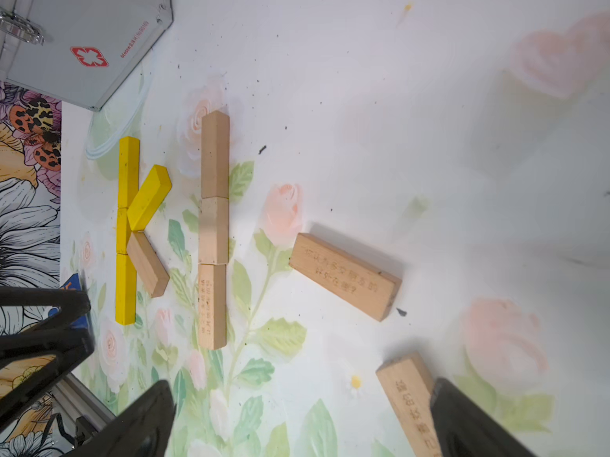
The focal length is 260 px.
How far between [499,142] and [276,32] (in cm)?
19.2

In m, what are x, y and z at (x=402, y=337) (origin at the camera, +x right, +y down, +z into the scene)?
(0.061, 0.063, 0.162)

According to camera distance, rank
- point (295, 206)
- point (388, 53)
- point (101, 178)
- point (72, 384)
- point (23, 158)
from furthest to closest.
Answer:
point (23, 158), point (72, 384), point (101, 178), point (295, 206), point (388, 53)

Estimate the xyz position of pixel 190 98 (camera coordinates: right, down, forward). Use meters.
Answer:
(-0.129, -0.136, 0.301)

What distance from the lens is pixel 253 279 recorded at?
23.7 cm

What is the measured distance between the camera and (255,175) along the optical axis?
23.9 cm

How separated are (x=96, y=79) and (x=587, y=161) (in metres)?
0.536

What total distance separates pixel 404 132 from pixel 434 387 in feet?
0.460

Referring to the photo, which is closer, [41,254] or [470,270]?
[470,270]

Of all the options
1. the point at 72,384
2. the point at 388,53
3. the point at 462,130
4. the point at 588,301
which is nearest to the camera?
the point at 588,301

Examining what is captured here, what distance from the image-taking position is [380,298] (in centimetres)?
15.6

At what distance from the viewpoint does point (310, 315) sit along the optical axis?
0.201 metres

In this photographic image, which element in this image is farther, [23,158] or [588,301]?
[23,158]

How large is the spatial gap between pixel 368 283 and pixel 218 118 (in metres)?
0.198

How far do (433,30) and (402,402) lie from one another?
7.91 inches

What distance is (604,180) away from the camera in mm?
118

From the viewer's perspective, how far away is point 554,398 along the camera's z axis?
0.123 metres

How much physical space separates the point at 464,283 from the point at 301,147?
0.142 metres

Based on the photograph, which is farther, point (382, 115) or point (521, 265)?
point (382, 115)

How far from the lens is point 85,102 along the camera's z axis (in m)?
0.431

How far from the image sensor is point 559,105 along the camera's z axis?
128 mm

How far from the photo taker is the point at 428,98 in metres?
0.160

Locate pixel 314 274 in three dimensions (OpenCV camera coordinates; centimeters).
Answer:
(0.6, 3.0, 18.4)
